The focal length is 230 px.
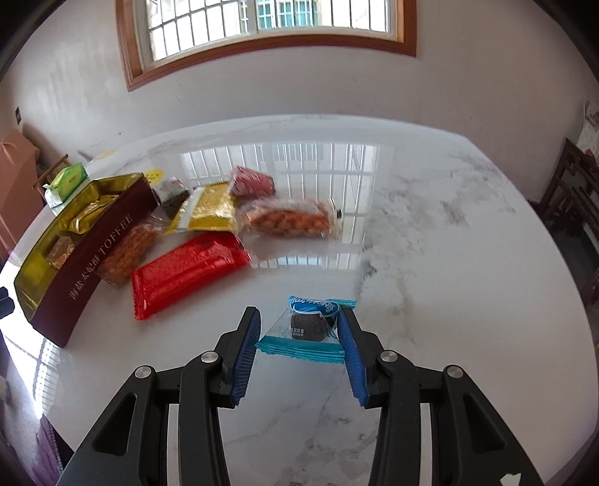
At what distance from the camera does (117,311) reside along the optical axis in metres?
0.158

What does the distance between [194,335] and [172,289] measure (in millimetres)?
41

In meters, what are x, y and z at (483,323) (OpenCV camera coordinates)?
(0.148, 0.056, 0.134)

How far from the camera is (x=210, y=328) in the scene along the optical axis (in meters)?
0.150

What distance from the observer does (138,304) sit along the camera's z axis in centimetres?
15.1

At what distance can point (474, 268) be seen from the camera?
170 millimetres

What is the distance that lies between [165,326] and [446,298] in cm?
22.2

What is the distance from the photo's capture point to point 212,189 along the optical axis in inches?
9.28

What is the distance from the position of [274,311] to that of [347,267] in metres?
0.067

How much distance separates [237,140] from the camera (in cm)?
39.8

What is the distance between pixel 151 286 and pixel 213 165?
0.234 metres

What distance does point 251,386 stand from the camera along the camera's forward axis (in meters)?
0.123

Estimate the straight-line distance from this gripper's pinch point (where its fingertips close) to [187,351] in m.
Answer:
0.086

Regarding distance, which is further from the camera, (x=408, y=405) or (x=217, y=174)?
(x=217, y=174)

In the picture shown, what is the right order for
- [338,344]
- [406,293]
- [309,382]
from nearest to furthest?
[338,344] < [309,382] < [406,293]

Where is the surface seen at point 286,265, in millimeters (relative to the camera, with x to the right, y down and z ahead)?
(-10, 10, 185)

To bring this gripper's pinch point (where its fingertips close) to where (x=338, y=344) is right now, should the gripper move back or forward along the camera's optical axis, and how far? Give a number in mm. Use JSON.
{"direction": "back", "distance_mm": 27}

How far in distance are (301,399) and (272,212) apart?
14.6 cm

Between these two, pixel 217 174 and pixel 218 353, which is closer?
pixel 218 353

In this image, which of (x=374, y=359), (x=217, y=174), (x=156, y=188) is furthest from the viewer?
(x=217, y=174)

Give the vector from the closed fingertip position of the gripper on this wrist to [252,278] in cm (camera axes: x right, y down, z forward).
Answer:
(-3.8, -1.7, 4.9)

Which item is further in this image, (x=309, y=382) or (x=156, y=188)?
(x=156, y=188)

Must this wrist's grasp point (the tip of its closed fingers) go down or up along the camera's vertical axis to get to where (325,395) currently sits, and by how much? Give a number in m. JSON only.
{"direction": "down", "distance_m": 0.048}

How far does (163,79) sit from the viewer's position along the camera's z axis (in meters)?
0.785

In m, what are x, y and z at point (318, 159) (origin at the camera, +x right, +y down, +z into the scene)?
(0.029, -0.136, 0.312)

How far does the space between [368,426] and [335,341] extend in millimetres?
62

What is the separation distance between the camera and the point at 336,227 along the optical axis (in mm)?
211
